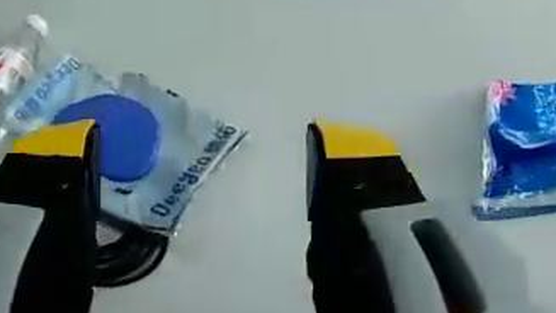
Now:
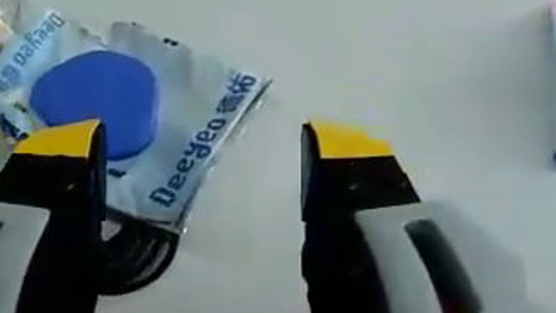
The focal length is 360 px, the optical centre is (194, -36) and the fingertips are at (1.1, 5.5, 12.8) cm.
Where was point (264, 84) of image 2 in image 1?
[242, 133]
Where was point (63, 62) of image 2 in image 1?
[79, 101]
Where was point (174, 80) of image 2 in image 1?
[173, 126]
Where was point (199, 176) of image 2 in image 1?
[189, 196]
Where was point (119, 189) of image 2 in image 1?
[126, 203]
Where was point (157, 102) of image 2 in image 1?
[158, 143]
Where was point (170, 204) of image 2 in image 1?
[166, 216]
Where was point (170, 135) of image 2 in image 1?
[168, 166]
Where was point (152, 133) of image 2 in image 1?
[152, 163]
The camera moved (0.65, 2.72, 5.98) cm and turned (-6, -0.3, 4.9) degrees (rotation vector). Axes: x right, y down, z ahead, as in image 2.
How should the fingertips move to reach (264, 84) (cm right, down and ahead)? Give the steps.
Same point in image 1: (242, 133)
Lens distortion: too large to triangulate
Estimated depth ~ 18.6 cm
Right of the camera ~ 3.8 cm
Down from the camera ~ 6.6 cm
From the fingertips = (right, down, depth) - fingertips = (3.8, 6.6, 18.6) - (1.1, 5.5, 12.8) = (2.7, 1.1, 5.8) cm
Between the fingers? no
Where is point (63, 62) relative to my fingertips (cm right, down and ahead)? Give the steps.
Same point in image 1: (79, 101)
Lens distortion: significant, but it mostly cancels in the depth
With the camera's turn undone = (79, 101) rotated by (6, 0.3, -4.9) degrees = (95, 68)
Shift in x = 95 - 63 = 32 px
Pixels from centre = 95 - 194 = -99 px
Depth = (focal length * move right - pixels from centre * move ahead) / shift = (360 * 0.65 - (-99) * 5.98) / 32 = (234 - (-592.02)) / 32 = 826.02 / 32 = 25.8 cm
Right of the camera ~ -10.2 cm
Down from the camera ~ 7.6 cm
From the fingertips = (right, down, depth) - fingertips = (-10.2, 7.6, 25.8) - (1.1, 5.5, 12.8) = (-11.3, 2.1, 13.0) cm
Between the fingers? no
